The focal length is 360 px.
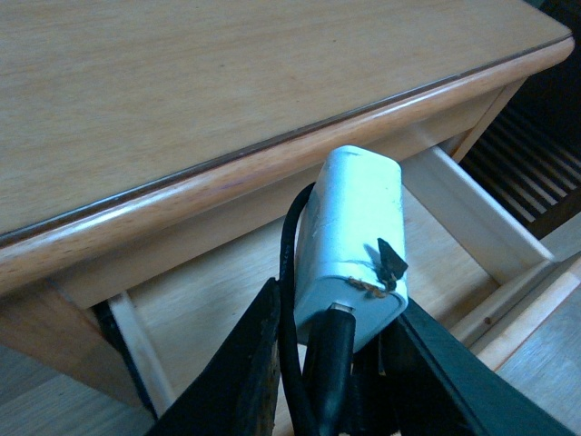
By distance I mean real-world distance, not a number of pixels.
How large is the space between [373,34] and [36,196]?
0.779ft

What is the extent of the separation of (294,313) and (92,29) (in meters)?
0.22

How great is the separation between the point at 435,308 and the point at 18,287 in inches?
12.99

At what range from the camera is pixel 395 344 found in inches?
3.10

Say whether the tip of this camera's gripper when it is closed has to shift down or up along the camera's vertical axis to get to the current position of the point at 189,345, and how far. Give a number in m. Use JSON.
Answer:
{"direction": "down", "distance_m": 0.082}

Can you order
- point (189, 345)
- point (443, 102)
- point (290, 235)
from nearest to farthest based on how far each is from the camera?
point (290, 235), point (443, 102), point (189, 345)

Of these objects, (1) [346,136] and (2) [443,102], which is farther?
(2) [443,102]

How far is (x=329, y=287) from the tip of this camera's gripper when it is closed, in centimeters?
2.6

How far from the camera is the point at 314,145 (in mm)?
194

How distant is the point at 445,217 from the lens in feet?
1.31

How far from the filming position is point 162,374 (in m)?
0.24

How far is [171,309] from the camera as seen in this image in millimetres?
321

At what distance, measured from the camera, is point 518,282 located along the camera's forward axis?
32.3 cm

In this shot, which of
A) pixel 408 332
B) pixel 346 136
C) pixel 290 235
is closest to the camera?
pixel 408 332

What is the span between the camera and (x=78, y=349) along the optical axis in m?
0.24

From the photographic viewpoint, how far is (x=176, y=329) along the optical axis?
312 millimetres

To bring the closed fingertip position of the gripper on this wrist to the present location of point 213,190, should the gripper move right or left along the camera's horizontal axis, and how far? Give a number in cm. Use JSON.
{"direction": "left", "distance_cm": 4.5}

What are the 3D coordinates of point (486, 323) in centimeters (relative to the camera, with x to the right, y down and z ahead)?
(15.9, 8.1, 29.1)

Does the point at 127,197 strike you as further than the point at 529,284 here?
No

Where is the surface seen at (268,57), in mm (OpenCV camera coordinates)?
(-14, -104, 226)

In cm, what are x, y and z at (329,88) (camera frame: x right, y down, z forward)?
(2.3, -8.1, 21.8)

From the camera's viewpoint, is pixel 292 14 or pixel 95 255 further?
pixel 292 14

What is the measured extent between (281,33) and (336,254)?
0.21 m

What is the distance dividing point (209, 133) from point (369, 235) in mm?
124

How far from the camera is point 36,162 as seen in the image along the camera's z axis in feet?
0.50

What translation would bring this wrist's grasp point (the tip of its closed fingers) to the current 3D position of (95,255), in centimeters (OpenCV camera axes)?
(-9.0, -0.8, 4.9)
